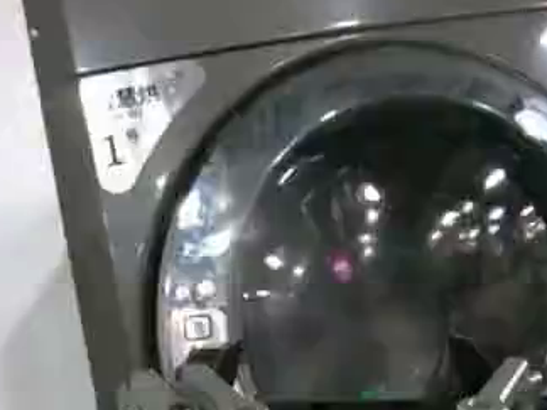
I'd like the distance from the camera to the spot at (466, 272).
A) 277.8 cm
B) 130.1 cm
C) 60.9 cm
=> C)
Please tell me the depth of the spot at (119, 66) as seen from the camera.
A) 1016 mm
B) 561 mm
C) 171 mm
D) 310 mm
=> B)
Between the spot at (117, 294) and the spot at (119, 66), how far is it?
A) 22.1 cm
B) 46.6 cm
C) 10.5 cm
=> A)
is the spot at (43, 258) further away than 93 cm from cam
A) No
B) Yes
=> B)
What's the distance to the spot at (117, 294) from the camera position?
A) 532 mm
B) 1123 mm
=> A)
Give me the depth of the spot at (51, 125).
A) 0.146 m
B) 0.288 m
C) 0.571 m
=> C)
